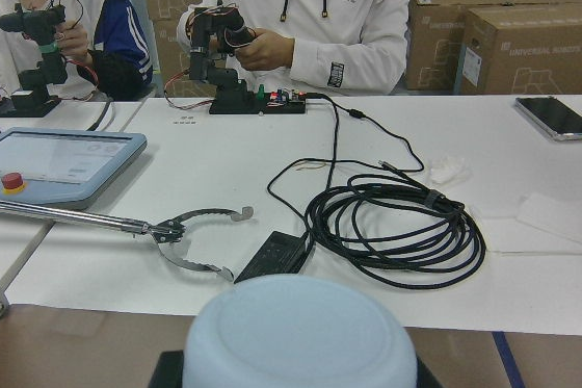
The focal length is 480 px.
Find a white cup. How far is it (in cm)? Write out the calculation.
Location: (298, 363)
Endpoints: (185, 361), (416, 361)
Apparent size = 416 - 185 = 231 px
Actual size ≈ 5.6 cm
Depth = focal length × actual size / apparent size = 480 × 5.6 / 231 = 11.6 cm
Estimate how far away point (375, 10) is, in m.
1.234
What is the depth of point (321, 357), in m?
0.110
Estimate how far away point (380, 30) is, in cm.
123.0
